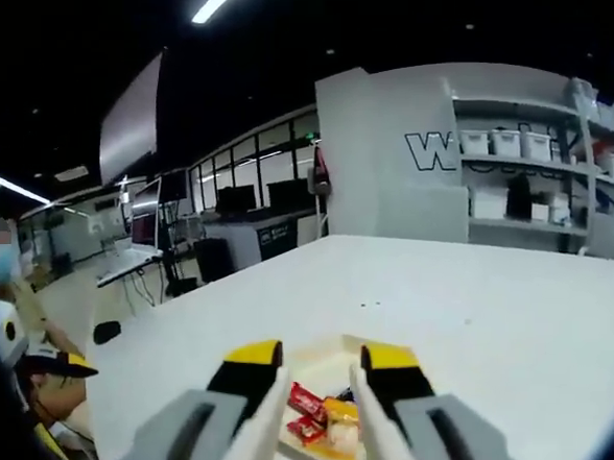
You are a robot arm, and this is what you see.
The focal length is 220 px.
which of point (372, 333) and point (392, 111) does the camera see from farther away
point (392, 111)
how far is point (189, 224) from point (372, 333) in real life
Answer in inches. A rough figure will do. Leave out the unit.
200
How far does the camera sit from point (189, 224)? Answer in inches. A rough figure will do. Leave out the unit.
179
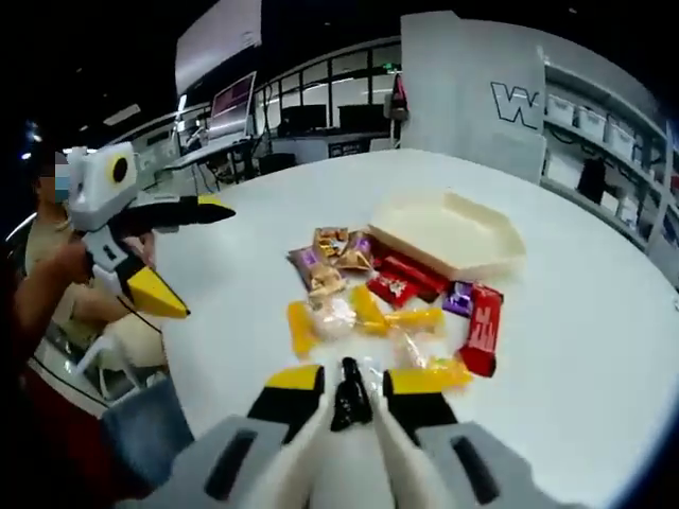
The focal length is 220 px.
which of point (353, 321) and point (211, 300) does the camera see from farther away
point (211, 300)
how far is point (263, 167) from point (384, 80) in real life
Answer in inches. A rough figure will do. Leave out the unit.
91
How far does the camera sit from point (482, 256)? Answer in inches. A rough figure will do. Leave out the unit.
10
